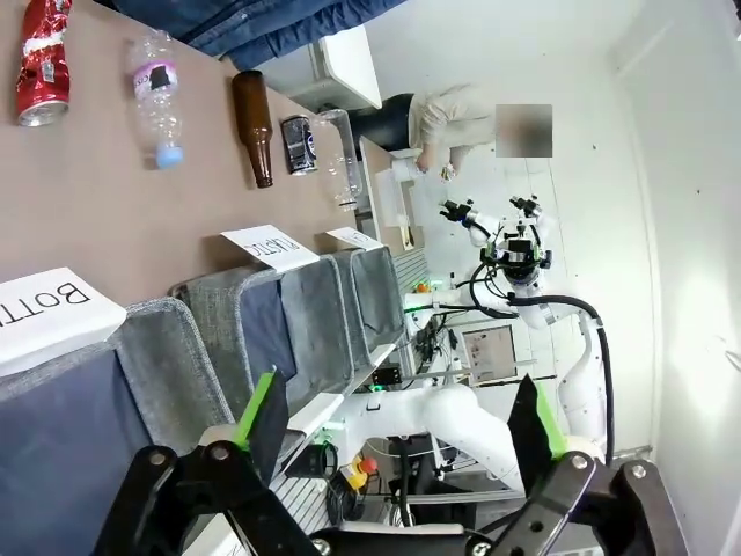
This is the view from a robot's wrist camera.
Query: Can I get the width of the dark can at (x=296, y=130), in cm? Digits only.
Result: 5.4
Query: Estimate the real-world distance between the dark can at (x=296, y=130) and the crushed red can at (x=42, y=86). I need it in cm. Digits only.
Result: 54.4
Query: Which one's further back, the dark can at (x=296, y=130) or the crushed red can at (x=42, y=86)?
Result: dark can
